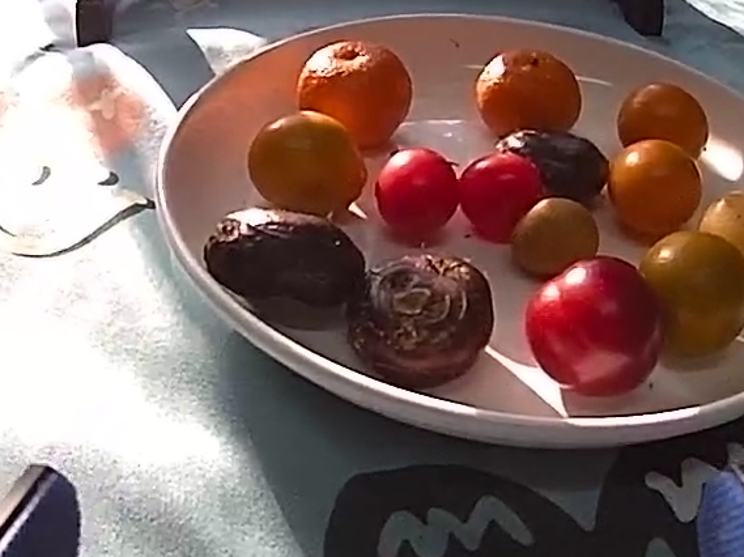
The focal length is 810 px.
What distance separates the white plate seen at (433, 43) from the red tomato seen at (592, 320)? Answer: about 211 millimetres
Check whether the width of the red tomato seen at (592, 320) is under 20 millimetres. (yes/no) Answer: no
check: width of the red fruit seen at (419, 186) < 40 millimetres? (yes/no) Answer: yes
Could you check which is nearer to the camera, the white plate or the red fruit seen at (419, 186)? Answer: the red fruit
